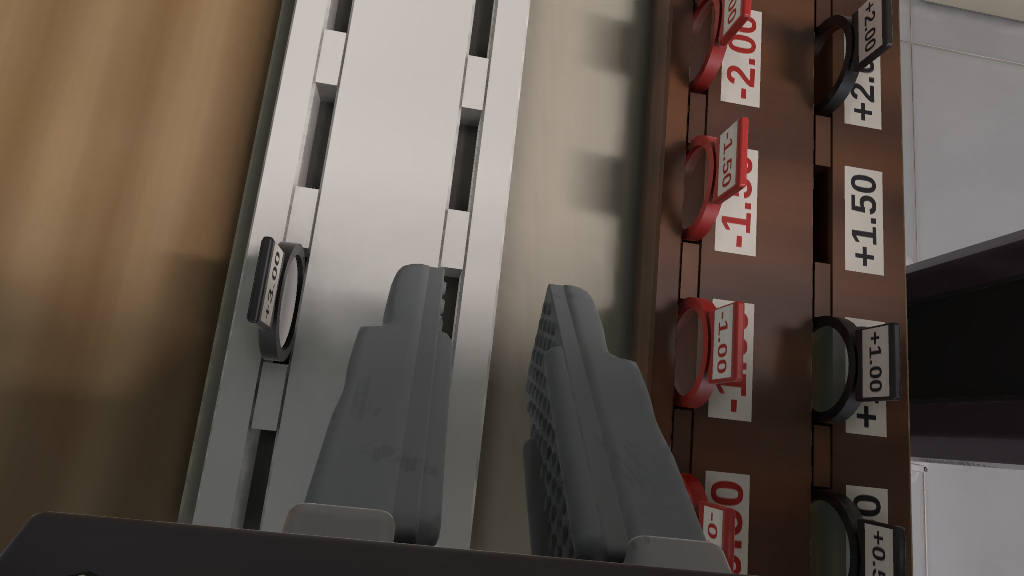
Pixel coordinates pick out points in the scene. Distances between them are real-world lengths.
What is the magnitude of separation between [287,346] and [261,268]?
0.149 feet

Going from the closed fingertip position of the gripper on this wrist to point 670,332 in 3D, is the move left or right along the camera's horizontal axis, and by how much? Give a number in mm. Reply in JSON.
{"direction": "right", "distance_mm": 62}

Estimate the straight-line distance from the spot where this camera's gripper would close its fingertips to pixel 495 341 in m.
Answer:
0.090

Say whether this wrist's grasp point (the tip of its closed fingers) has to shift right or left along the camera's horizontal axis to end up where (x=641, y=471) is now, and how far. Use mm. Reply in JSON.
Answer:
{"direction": "right", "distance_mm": 24}

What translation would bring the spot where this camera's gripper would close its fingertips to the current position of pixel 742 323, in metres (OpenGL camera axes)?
(0.074, -0.001, -0.042)

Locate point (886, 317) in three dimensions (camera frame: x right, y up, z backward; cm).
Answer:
(14.0, -1.1, -24.6)

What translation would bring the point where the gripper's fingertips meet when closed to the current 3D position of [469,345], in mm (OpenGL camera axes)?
(-9, -10, -69)

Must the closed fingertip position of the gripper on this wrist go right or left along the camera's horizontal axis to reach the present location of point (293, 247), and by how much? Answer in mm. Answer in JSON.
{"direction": "left", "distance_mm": 62}

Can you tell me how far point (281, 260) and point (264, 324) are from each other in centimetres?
2.0

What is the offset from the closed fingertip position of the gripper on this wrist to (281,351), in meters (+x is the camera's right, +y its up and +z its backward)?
(-0.066, -0.011, -0.052)

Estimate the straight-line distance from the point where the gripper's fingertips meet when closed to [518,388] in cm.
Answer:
9.2

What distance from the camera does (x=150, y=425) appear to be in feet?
0.743

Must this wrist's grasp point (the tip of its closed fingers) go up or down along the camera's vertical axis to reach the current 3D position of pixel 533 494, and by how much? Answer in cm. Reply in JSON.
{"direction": "down", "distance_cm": 2.9}

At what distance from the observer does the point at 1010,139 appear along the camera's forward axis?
1.323m

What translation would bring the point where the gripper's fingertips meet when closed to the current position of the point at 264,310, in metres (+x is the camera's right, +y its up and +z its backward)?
(-0.061, 0.003, -0.026)

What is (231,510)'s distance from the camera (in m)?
0.201

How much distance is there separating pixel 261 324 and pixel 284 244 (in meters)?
0.034

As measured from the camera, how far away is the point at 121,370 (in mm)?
228

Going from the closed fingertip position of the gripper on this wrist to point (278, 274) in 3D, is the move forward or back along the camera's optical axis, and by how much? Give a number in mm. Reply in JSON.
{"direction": "forward", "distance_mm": 37}

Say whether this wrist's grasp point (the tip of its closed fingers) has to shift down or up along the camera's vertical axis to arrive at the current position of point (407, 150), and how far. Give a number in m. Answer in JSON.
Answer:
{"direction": "up", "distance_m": 0.058}
